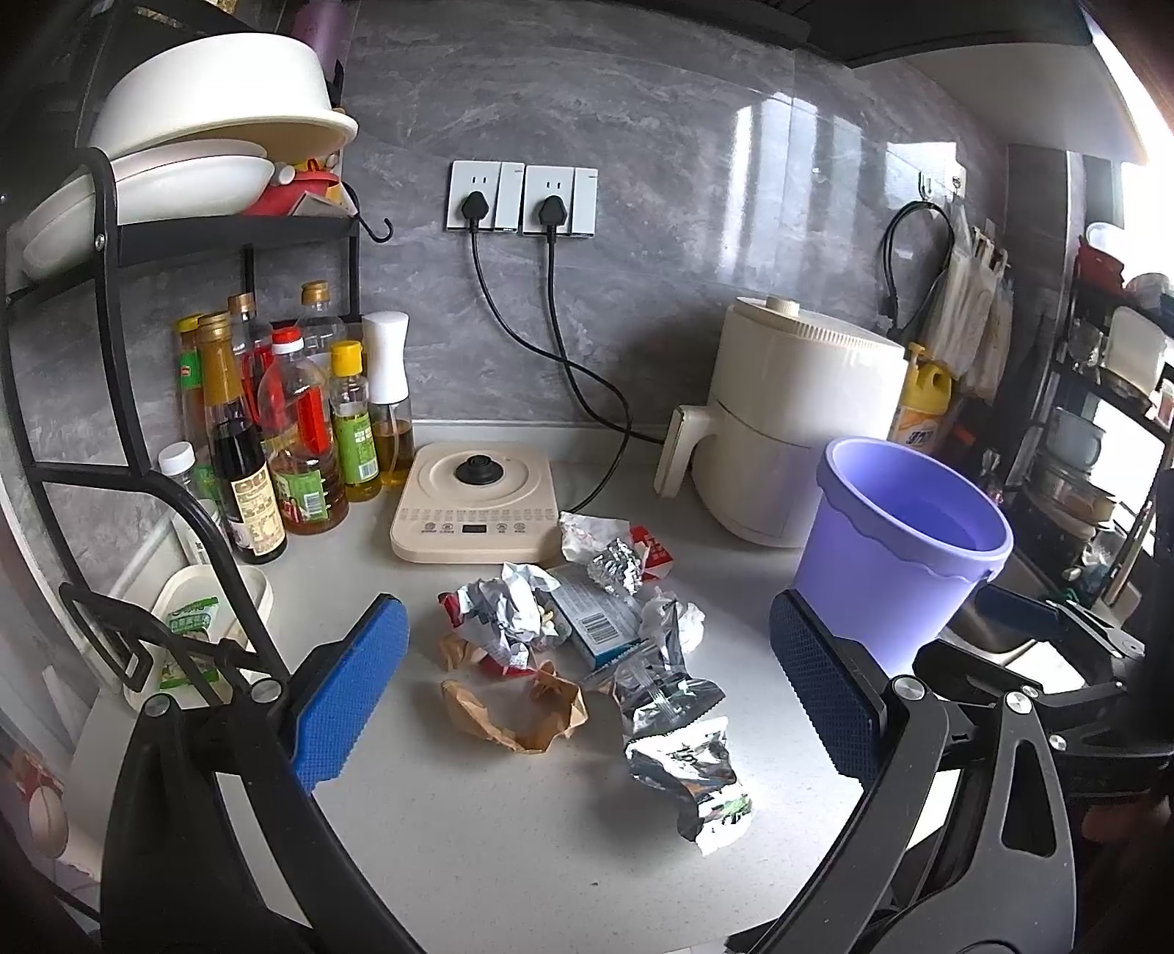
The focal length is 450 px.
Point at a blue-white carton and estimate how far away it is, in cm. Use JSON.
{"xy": [598, 620], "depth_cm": 34.8}
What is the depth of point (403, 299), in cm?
49.3
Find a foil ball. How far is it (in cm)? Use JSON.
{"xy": [613, 572], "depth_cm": 35.5}
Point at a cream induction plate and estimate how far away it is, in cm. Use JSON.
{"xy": [477, 506], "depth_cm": 45.9}
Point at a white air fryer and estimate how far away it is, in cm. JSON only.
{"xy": [792, 433], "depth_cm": 41.0}
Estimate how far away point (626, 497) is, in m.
0.56
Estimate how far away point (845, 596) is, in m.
0.30
